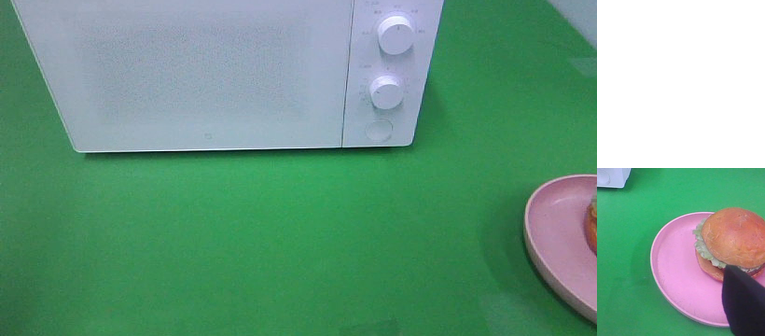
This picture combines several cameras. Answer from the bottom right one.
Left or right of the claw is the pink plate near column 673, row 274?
That's right.
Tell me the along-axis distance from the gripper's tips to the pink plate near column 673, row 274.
Looks like 23.0 centimeters.
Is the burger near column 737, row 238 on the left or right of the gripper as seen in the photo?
Right!
